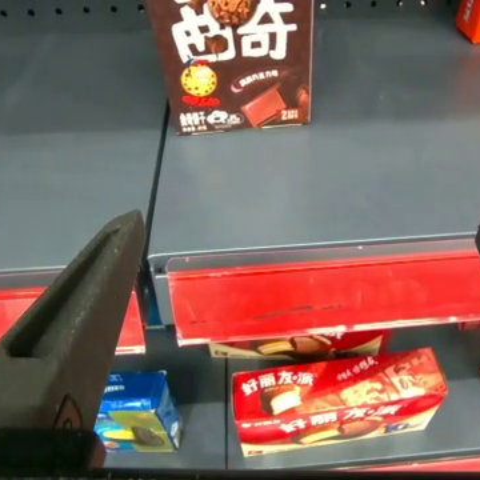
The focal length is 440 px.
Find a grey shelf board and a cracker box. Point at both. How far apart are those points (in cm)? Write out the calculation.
Grey shelf board: at (476, 427), depth ~ 57.0 cm
Cracker box: at (319, 404), depth ~ 48.0 cm
Gap in the image plane ~ 22.3 cm
Depth gap = 57.0 - 48.0 = 9.0 cm
Straight-line distance = sqrt(gap in the image plane**2 + depth gap**2) = sqrt(22.3**2 + 9.0**2) = 24.0 cm
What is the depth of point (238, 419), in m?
0.469
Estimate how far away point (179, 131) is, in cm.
27.4
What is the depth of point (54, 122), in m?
0.298
